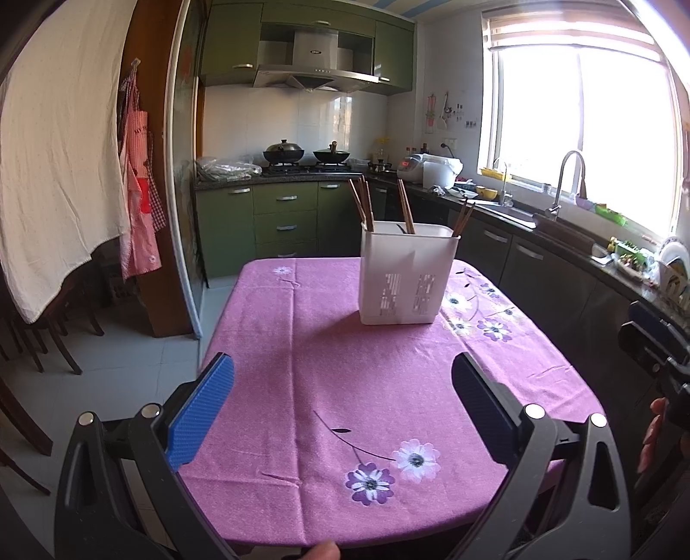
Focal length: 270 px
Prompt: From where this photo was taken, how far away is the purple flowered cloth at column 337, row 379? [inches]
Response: 12.6 in

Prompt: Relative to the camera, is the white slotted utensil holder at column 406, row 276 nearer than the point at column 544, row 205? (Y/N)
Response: Y

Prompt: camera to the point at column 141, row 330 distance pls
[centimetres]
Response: 132.1 cm

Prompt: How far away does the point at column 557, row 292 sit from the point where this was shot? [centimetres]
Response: 72.3 cm

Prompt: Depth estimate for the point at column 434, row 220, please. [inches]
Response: 52.5 in

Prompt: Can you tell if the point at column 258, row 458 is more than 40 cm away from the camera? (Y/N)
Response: N

